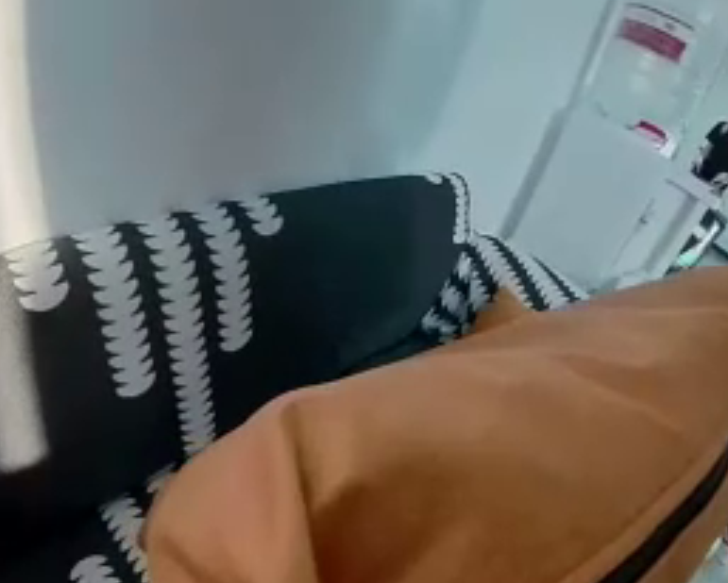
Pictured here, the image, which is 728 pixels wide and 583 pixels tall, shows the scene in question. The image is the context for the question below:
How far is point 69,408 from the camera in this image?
355 millimetres

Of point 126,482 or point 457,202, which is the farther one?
point 457,202

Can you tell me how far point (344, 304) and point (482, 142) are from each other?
52.3cm

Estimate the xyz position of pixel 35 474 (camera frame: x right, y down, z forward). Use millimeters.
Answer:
(-337, 174, 330)

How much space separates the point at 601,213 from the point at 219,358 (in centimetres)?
107.1

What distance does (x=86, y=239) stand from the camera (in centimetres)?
37.6

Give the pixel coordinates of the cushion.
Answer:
(522, 488)

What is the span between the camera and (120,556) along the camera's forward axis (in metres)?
0.367

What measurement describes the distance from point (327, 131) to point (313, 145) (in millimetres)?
30

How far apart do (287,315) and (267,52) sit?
31.8 cm

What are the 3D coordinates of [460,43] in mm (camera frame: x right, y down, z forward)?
(164, -413, 704)

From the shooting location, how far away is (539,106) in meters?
1.053

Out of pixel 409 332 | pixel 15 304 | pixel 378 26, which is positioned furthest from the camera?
pixel 409 332

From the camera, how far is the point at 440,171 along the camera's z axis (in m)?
0.869

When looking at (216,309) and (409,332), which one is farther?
(409,332)

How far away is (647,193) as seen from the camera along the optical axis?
1051mm

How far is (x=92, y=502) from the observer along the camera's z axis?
39.7cm

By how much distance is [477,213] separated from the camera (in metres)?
1.089
